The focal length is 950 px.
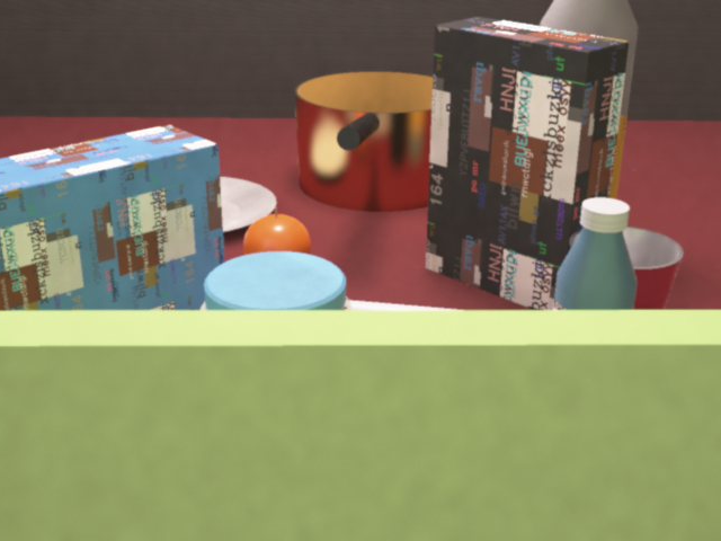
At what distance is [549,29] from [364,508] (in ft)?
2.080

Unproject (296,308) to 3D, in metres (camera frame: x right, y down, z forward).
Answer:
(-0.035, 0.021, 0.516)

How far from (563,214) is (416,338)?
1.873 feet

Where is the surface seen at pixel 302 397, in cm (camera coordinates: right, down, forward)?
(-1.6, 3.4, 25.6)

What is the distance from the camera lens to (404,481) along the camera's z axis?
0.880 ft

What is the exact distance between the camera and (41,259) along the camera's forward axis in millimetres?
551

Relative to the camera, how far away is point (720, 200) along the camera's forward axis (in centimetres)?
111.8

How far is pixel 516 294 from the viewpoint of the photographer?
860 mm

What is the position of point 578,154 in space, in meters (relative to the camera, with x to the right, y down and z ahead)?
(0.178, -0.094, 0.772)

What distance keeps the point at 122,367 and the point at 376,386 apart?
0.222 feet

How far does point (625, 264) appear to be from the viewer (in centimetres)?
61.6

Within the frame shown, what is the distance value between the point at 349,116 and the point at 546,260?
1.026 ft

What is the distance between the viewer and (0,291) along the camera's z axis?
21.30 inches

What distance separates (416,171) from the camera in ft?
3.479

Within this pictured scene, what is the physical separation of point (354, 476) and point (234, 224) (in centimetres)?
75.2

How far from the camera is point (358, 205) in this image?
107.3 cm

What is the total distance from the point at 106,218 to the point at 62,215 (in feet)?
0.092

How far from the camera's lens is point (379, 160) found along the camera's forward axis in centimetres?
104.6
